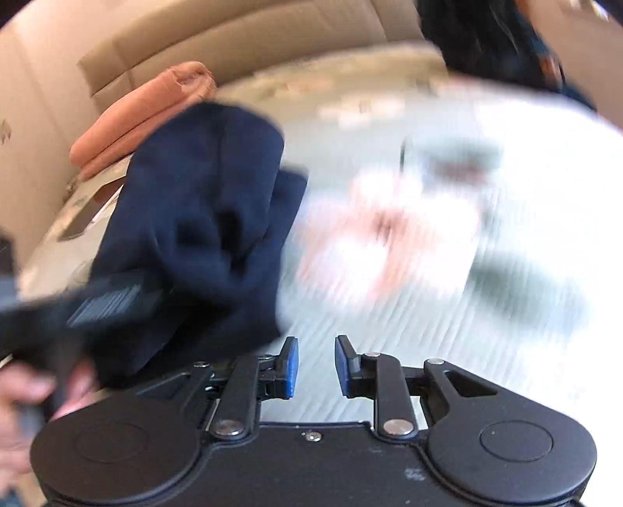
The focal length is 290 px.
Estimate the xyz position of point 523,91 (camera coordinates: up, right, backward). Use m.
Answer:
(0.479, 0.563, -0.511)

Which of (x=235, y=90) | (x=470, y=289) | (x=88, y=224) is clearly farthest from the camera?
(x=235, y=90)

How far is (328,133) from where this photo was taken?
18.81 inches

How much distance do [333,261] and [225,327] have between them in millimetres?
115

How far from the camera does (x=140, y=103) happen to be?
765mm

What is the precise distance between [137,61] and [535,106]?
1705mm

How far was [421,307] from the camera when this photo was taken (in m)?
0.216

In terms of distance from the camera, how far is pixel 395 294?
0.232 m

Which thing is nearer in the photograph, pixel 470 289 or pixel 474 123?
pixel 470 289

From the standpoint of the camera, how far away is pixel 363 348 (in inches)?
7.88

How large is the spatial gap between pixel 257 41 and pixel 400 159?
4.089ft

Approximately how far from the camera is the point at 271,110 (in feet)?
2.182

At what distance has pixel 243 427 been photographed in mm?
55

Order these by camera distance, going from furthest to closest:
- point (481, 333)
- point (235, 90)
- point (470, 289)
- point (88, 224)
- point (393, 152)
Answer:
point (235, 90) > point (88, 224) > point (393, 152) > point (470, 289) > point (481, 333)

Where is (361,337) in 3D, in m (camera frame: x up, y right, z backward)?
(-0.050, 0.036, -0.208)

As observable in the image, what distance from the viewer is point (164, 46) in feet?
3.298

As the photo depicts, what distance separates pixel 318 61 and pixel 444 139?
3.500ft

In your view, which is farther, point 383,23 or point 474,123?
point 383,23

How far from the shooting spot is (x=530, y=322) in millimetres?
174

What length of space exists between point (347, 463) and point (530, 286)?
9.13 inches

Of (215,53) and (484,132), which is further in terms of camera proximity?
(215,53)

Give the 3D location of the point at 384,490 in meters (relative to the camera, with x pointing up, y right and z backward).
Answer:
(-0.038, 0.013, -0.039)

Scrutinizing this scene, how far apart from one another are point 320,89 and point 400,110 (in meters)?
0.333
